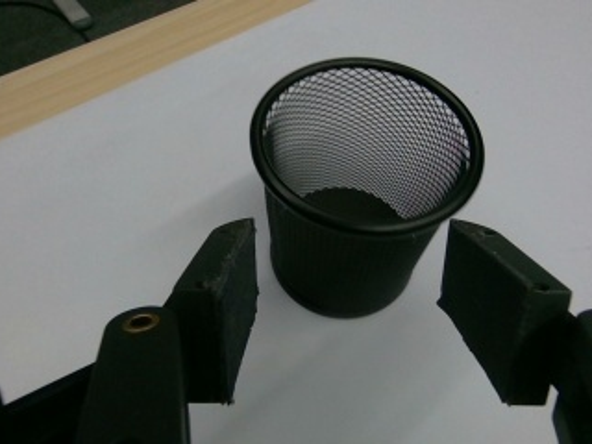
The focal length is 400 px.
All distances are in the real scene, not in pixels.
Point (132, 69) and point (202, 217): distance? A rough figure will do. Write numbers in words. sixteen centimetres
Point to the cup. (359, 189)
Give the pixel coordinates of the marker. not in frame
